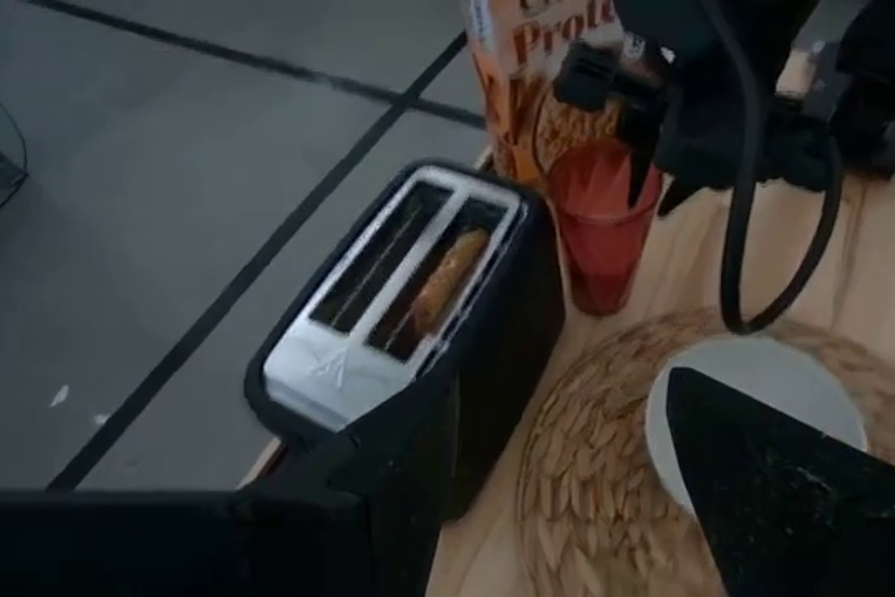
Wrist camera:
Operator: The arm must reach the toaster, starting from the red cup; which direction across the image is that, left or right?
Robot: left
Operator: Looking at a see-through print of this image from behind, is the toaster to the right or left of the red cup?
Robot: right
